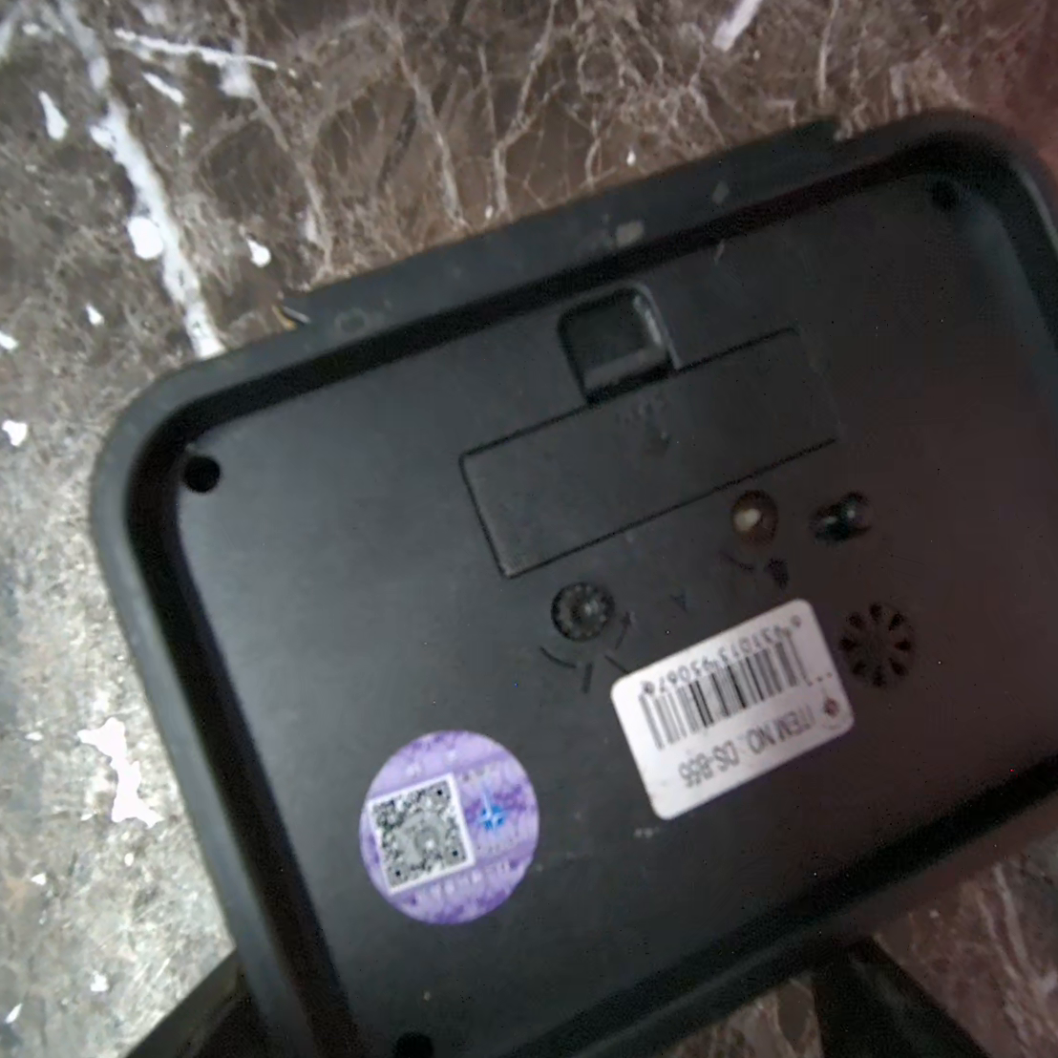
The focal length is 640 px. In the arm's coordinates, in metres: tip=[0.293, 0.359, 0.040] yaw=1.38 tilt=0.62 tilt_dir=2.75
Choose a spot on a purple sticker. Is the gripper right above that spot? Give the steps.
Purple sticker: at (453, 805)
Going straight down, the gripper lands at: (553, 955)
Offset right in the image ≈ -0.015 m
Offset up in the image ≈ 0.021 m
Image right, in the arm's axes = (cos(yaw), sin(yaw)) = (cos(1.38), sin(1.38)) = (0.190, 0.982)
Image up, in the arm's axes = (-sin(yaw), cos(yaw)) = (-0.982, 0.190)
Move = offset right · image right + offset up · image up = -0.015 · (0.190, 0.982) + 0.021 · (-0.982, 0.190) = (-0.023, -0.011) m
Target = tip + move = (0.293, 0.359) + (-0.023, -0.011) = (0.270, 0.348) m
Length of the move = √((-0.023)² + (-0.011)²) = 0.025 m
Lined up (within 0.02 m)? 0.025 ≥ 0.02, so no
